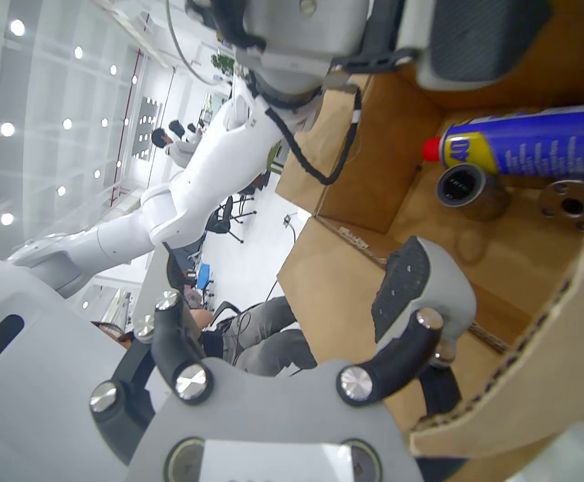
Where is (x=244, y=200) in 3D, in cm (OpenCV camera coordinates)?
(-70.0, -58.0, 366.7)

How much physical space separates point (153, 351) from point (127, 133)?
7238 millimetres

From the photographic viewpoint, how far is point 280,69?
0.388ft

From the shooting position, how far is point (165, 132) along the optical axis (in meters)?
2.626

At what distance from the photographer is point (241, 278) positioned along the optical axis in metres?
3.013

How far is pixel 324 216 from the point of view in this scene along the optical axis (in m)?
0.344

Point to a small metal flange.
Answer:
(563, 206)

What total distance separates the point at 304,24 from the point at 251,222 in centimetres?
324.2

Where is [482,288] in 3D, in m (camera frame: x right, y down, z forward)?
(0.236, 0.063, 0.245)

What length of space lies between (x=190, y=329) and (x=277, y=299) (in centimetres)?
94.6

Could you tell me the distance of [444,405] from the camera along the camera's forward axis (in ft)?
0.212

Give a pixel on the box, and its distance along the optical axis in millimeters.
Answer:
(356, 201), 351 millimeters

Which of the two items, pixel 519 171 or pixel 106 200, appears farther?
pixel 106 200

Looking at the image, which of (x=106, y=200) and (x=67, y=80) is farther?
(x=106, y=200)

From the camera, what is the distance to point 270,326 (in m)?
0.942

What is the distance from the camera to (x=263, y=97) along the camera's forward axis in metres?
0.158

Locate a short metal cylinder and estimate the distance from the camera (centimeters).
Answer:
[461, 189], 23.9 centimeters

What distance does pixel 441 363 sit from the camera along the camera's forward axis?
2.81 inches

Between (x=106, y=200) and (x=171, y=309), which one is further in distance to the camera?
(x=106, y=200)

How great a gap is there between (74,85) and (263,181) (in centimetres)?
448.4
